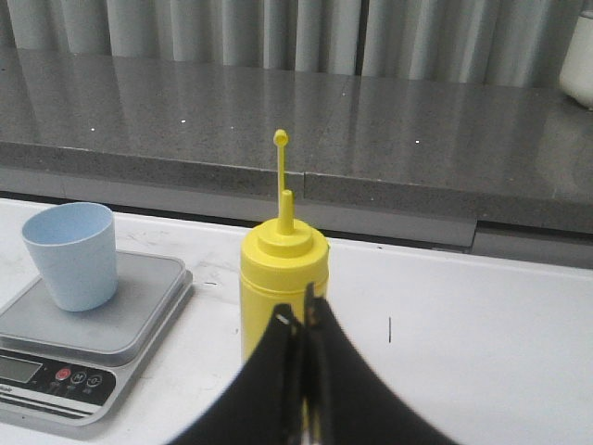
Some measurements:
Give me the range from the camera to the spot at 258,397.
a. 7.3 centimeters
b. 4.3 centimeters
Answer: a
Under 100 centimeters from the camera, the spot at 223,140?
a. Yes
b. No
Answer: a
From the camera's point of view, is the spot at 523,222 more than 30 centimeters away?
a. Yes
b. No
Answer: a
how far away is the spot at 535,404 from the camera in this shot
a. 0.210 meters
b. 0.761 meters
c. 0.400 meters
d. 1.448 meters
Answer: c
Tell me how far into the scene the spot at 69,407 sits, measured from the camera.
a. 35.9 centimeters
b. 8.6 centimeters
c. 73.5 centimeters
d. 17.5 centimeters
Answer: a
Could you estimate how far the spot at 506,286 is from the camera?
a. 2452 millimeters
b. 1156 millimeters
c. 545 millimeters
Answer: c
